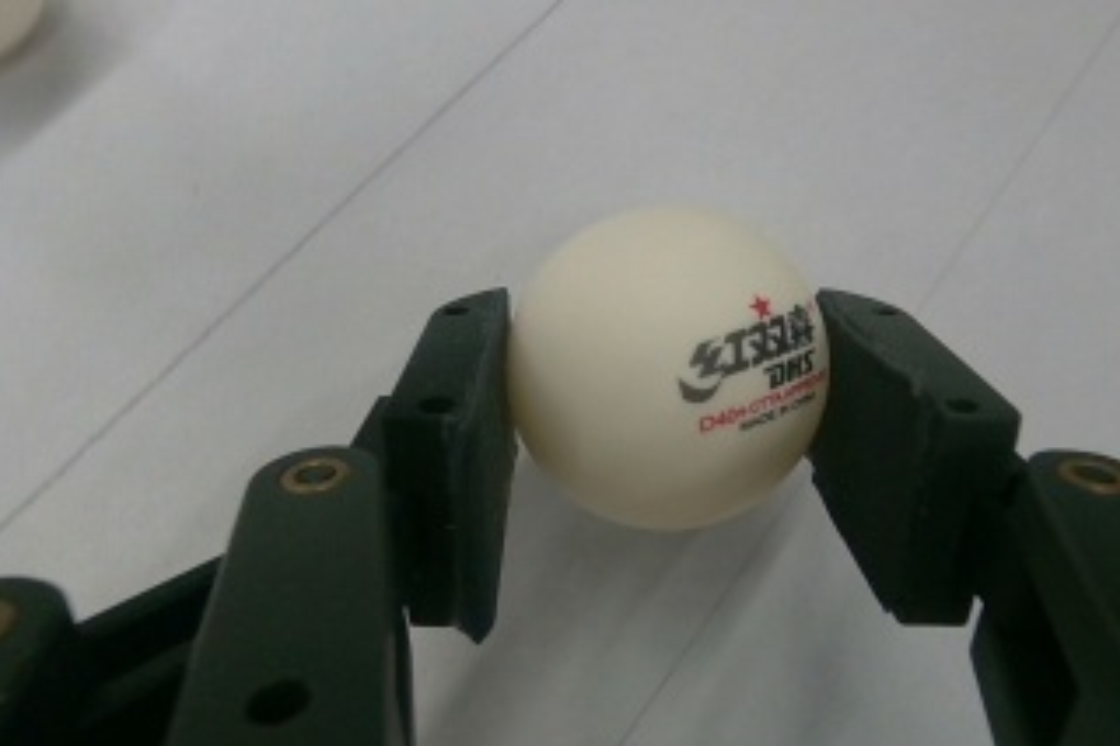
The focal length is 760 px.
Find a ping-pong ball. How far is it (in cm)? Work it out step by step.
Pixel: (666, 330)
Opposite edges: (554, 253), (779, 479)
Size in pixels = √((779 - 554)² + (479 - 253)²) = 319 px
Actual size ≈ 4.2 cm
Depth = focal length × actual size / size in pixels = 760 × 4.2 / 319 = 10.0 cm
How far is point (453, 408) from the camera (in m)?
0.083
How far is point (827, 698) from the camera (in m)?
0.112
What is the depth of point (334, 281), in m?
0.127
